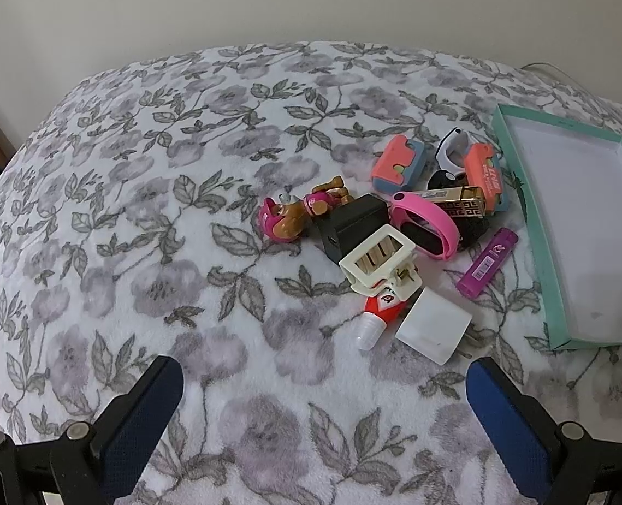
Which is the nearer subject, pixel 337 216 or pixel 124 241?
pixel 337 216

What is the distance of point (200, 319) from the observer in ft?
0.911

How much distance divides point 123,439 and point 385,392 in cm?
20.3

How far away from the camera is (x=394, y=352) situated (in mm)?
247

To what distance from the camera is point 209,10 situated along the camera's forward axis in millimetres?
576

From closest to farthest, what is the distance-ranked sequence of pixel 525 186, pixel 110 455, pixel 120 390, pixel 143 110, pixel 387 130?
pixel 110 455
pixel 120 390
pixel 525 186
pixel 387 130
pixel 143 110

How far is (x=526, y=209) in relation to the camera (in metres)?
0.293

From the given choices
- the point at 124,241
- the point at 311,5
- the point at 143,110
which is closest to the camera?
the point at 124,241

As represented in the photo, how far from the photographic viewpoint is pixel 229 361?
25.6 cm

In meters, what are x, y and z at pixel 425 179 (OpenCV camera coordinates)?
(0.120, -0.077, 0.335)

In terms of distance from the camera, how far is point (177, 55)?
58.9 cm

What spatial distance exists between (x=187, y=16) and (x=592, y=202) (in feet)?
2.753

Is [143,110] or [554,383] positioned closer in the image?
[554,383]

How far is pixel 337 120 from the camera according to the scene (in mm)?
400

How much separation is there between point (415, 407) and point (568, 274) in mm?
207

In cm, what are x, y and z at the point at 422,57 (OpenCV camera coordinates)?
(18.9, -33.8, 48.5)

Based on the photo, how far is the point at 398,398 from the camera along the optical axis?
22.8cm

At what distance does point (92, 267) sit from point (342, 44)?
53.6 cm

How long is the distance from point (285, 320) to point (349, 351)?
5.8 cm

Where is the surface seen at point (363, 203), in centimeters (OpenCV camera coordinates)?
(4.4, -4.1, 27.7)

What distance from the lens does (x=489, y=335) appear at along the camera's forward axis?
244mm

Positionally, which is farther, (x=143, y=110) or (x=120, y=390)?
(x=143, y=110)

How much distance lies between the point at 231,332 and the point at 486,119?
41.2 centimetres
